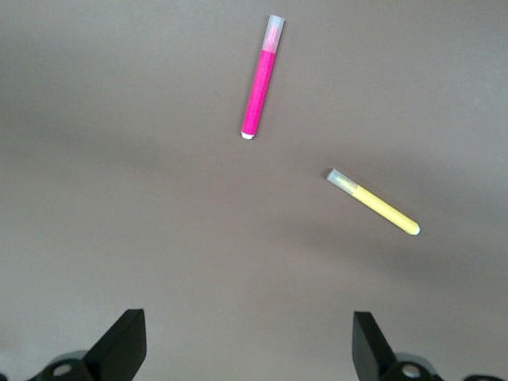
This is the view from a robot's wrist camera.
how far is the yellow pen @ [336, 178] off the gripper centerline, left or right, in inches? 3.3 inches to the right.
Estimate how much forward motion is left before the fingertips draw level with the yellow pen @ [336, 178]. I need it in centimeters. 26.2 centimeters forward.
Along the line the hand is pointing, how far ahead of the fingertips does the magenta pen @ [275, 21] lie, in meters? Roughly 0.232 meters.
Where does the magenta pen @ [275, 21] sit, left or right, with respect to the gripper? Right.
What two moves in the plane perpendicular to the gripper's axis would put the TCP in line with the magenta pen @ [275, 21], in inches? 0.5 inches to the right, then 8.4 inches up.
